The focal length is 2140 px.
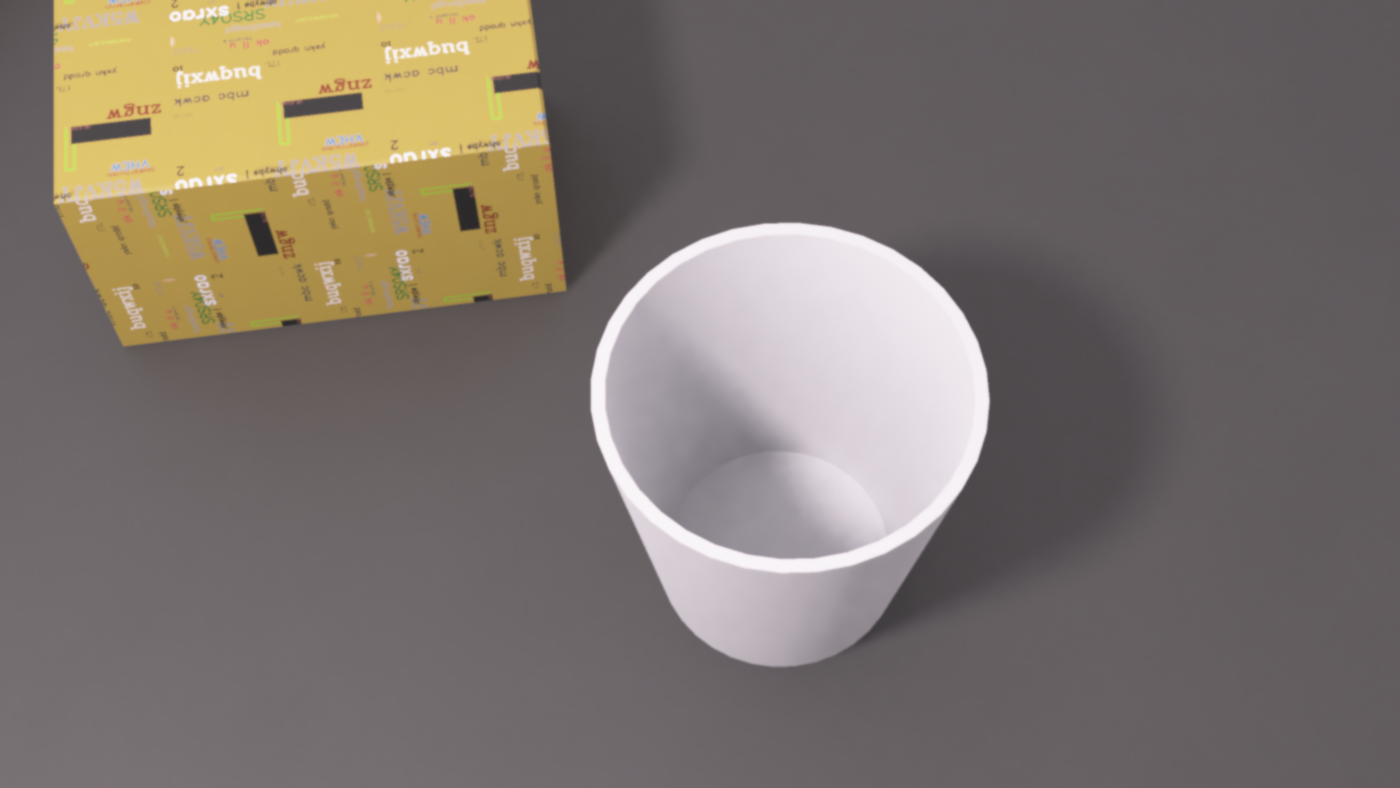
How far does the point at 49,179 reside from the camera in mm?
612

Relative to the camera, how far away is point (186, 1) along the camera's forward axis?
1.811 ft

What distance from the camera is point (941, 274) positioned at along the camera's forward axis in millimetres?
595

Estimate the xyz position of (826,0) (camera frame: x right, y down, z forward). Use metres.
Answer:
(0.038, -0.118, 0.642)

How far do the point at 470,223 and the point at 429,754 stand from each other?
137mm

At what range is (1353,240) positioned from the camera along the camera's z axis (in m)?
0.600

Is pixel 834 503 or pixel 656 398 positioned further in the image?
pixel 834 503

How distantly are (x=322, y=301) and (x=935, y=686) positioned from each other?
194 millimetres

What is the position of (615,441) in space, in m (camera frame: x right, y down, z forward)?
(-0.019, 0.011, 0.480)

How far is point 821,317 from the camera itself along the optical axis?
1.702 feet

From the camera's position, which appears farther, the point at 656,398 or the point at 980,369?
the point at 656,398

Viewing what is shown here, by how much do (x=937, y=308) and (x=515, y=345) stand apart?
5.61 inches

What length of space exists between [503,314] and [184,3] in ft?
0.386

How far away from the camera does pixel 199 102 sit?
537 millimetres

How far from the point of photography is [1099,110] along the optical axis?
62.2 cm

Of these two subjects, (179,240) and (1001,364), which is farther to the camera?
(1001,364)

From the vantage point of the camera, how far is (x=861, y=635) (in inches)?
21.28
